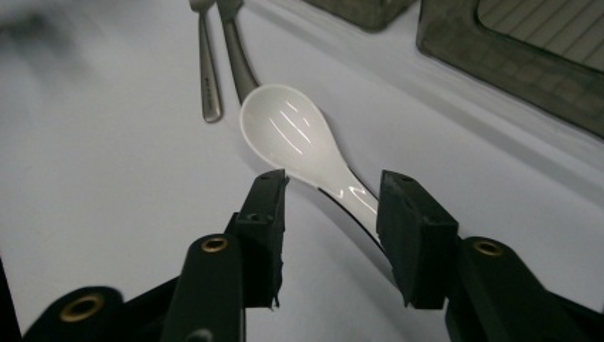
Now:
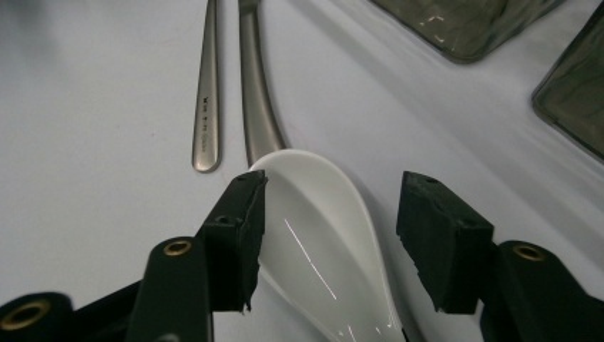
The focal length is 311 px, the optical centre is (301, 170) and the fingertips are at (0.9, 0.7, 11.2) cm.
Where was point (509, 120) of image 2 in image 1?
[406, 59]
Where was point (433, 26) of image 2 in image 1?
[353, 13]
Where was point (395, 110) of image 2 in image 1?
[335, 65]
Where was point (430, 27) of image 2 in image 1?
[351, 14]
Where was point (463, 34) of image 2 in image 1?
[371, 15]
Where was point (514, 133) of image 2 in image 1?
[409, 65]
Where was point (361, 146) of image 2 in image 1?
[316, 88]
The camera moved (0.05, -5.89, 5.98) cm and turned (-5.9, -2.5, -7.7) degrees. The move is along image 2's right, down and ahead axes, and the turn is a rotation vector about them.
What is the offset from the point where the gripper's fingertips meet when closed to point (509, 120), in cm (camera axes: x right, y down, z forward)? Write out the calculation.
In image 1: (406, 59)
Lens distortion: small
Without the rotation = (406, 59) rotated by (5.9, 2.5, 7.7) degrees = (443, 36)
Shift in y = 36 − 120 = -84 px
Pixels from centre = 36 − 170 = -134 px
Depth = (focal length × move down − pixels from centre × move ahead) ÷ shift = (311 × (-5.89) − (-134) × 5.98) ÷ (-84) = (-1831.79 − (-801.32)) ÷ (-84) = -1030.47 ÷ (-84) = 12.3 cm
Right of the camera = (x − centre x) × depth ÷ focal length = (509 − 301) × 12.3 ÷ 311 = 8.2 cm
Down from the camera = (y − centre y) × depth ÷ focal length = (120 − 170) × 12.3 ÷ 311 = -2.0 cm
From the fingertips = (right, down, depth) − fingertips = (8.2, -2.0, 12.3) − (0.9, 0.7, 11.2) = (7.3, -2.7, 1.1) cm
Is that point where the fingertips would close? no
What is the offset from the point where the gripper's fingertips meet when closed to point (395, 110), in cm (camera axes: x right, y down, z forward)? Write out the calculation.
In image 1: (335, 65)
Lens distortion: small
Without the rotation = (335, 65) rotated by (5.9, 2.5, 7.7) degrees = (367, 34)
Shift in y = 34 − 110 = -76 px
Pixels from centre = 34 − 170 = -136 px
Depth = (focal length × move down − pixels from centre × move ahead) ÷ shift = (311 × (-5.89) − (-136) × 5.98) ÷ (-76) = (-1831.79 − (-813.28)) ÷ (-76) = -1018.51 ÷ (-76) = 13.4 cm
Right of the camera = (x − centre x) × depth ÷ focal length = (395 − 301) × 13.4 ÷ 311 = 4.1 cm
Down from the camera = (y − centre y) × depth ÷ focal length = (110 − 170) × 13.4 ÷ 311 = -2.6 cm
From the fingertips = (right, down, depth) − fingertips = (4.1, -2.6, 13.4) − (0.9, 0.7, 11.2) = (3.2, -3.3, 2.2) cm
Is that point where the fingertips would close? no
